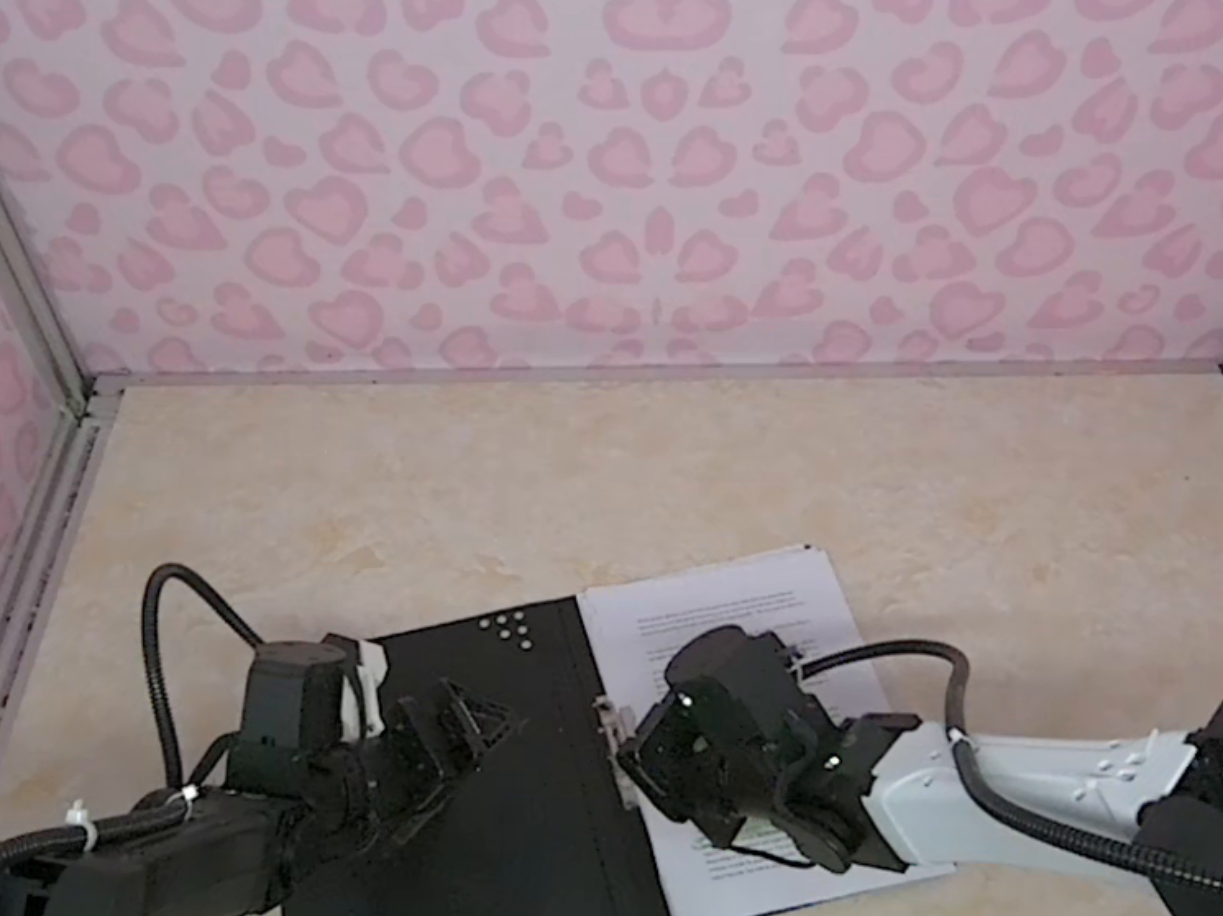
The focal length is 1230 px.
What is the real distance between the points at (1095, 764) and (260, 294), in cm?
89.5
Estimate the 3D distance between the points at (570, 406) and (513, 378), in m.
0.07
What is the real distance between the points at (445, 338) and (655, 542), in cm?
31.9
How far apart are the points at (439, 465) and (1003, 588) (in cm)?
52.9
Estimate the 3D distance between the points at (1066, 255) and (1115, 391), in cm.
15.5
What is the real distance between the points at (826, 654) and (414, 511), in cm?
43.3
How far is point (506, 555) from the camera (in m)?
1.09
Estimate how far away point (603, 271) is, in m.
1.18
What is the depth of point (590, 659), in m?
1.02
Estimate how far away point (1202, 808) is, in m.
0.49
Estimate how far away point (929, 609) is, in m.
1.07
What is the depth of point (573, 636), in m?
1.04
